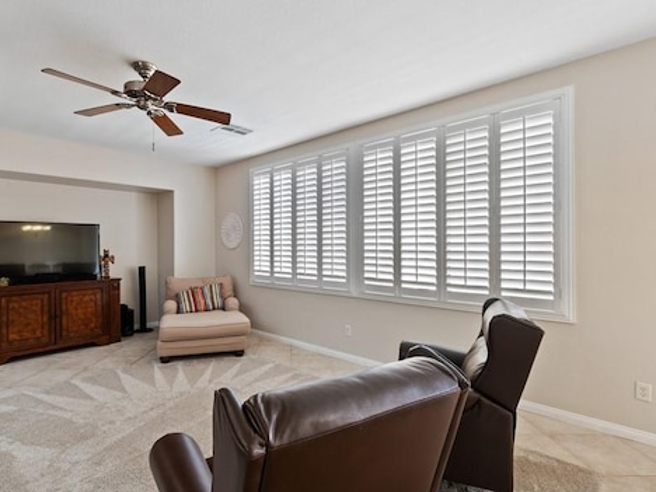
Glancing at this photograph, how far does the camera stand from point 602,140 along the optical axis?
279cm

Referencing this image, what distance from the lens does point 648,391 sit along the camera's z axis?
2.65m

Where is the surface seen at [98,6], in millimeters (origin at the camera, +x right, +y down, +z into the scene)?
(-1203, -1253, 1886)

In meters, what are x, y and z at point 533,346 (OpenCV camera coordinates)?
(0.90, 0.45, 1.78)

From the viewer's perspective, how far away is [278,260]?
4.95 m

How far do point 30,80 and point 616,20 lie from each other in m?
3.92

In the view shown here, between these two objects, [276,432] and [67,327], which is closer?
[276,432]

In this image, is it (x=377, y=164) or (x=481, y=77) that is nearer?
(x=481, y=77)

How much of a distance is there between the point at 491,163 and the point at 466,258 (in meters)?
0.80

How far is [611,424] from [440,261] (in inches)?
62.2

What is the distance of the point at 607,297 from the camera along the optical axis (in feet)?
9.11

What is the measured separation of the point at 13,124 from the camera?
3.57 meters

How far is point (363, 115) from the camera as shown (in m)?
3.79

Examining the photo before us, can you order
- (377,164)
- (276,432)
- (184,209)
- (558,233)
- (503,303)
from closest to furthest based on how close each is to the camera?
(276,432)
(503,303)
(558,233)
(377,164)
(184,209)

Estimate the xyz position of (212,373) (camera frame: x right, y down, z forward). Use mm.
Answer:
(-1176, 1284, 3711)

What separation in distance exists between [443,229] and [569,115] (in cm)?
119

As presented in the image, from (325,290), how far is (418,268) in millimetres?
1223

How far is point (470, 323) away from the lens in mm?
3346

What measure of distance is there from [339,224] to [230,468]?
3.57m

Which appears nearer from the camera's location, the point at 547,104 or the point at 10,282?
the point at 547,104

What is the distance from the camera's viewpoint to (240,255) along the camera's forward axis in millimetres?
5496

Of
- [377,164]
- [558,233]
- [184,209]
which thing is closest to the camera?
[558,233]

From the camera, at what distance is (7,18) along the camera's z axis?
194 cm
